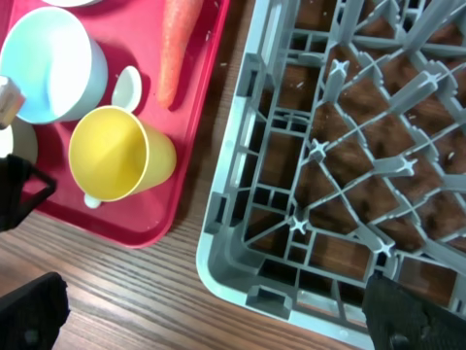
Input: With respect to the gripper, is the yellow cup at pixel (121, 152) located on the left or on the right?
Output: left
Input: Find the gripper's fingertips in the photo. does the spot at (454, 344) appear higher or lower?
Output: lower
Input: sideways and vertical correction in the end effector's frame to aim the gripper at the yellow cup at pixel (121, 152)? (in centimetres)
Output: left by 9.2 centimetres and down by 3.7 centimetres
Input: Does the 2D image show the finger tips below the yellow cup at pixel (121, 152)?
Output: yes
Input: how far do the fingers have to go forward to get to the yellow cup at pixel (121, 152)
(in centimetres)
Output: 21.7 centimetres
